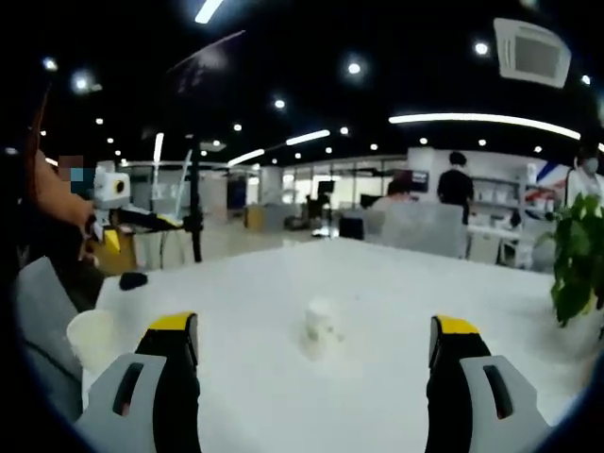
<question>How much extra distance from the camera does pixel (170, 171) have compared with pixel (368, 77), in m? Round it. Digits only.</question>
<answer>2.8</answer>
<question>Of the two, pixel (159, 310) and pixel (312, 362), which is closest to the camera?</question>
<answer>pixel (312, 362)</answer>
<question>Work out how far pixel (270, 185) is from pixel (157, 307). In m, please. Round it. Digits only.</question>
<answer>5.8</answer>
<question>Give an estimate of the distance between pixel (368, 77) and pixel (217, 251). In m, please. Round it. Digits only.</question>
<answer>4.0</answer>
